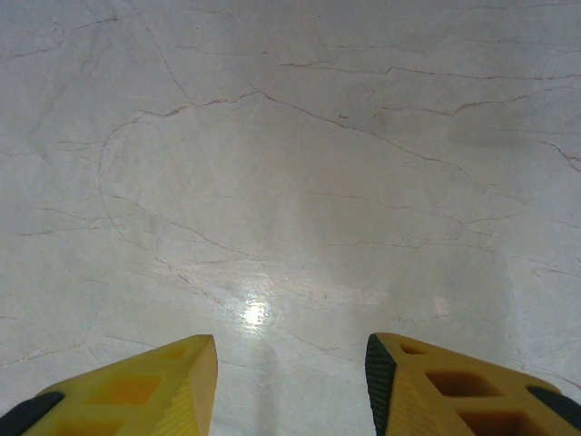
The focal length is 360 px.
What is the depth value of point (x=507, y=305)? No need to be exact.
about 17 cm
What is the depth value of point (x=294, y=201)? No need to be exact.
about 18 cm
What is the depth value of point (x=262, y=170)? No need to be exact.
about 18 cm
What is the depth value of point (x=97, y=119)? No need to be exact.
about 19 cm
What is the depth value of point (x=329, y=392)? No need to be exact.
about 21 cm
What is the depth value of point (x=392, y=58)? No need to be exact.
about 16 cm
